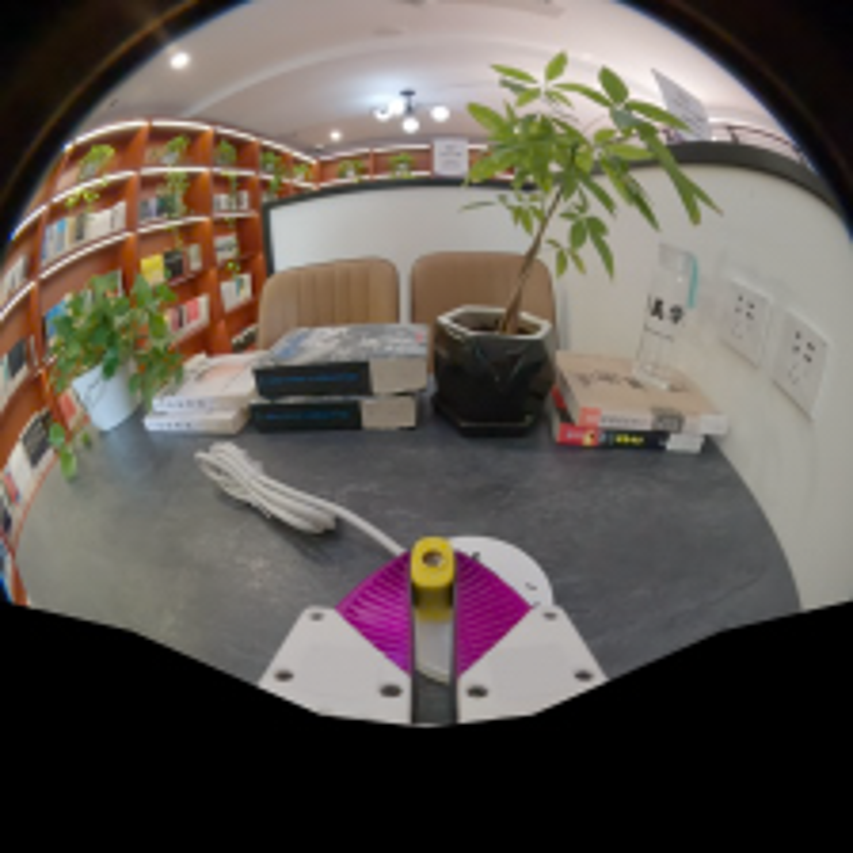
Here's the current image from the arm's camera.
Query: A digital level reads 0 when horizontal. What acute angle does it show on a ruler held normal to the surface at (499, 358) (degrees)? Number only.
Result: 14
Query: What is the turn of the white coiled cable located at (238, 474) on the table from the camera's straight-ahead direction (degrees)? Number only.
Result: 63
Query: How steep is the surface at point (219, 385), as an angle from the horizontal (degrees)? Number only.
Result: 1
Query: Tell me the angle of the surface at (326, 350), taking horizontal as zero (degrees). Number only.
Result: 2
